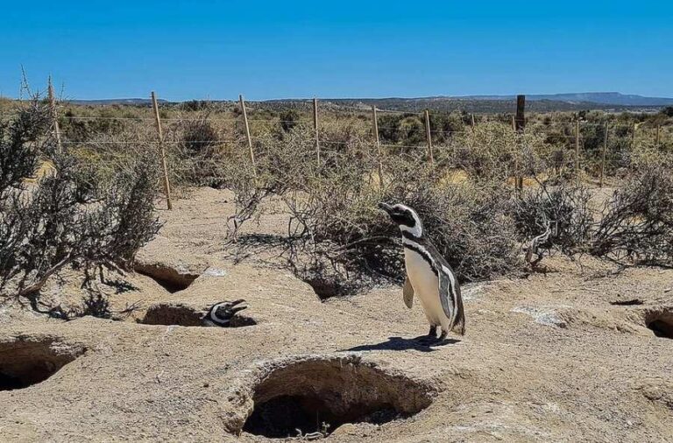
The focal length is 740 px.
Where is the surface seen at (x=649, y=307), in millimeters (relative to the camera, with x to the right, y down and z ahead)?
(3310, 912, 7812)

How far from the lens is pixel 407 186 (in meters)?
9.41

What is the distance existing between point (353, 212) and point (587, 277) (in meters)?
3.12

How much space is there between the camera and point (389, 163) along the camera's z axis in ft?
31.6

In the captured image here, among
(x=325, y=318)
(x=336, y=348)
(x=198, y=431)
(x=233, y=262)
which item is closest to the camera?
(x=198, y=431)

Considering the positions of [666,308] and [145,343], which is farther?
[666,308]

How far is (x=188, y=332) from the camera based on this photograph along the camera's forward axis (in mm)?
5977

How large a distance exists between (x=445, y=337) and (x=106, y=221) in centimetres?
378

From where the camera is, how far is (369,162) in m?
9.58

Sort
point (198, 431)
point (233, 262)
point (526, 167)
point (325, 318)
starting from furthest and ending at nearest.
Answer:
1. point (526, 167)
2. point (233, 262)
3. point (325, 318)
4. point (198, 431)

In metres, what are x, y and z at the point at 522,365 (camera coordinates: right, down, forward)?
(1.32, 1.03, 5.26)

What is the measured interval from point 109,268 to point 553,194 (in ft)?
20.9

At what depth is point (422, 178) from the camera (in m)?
9.26

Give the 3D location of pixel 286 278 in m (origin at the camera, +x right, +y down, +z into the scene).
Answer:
(-0.58, 0.66, 8.45)

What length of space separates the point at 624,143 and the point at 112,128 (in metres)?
15.8

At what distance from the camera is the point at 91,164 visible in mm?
8117

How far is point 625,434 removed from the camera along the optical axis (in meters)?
4.52

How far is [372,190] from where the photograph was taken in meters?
9.28

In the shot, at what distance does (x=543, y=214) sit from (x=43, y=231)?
657 centimetres

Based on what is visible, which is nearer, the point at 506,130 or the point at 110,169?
the point at 110,169

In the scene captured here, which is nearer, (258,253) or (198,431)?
(198,431)

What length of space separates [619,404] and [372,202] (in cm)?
473

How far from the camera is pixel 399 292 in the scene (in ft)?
27.8
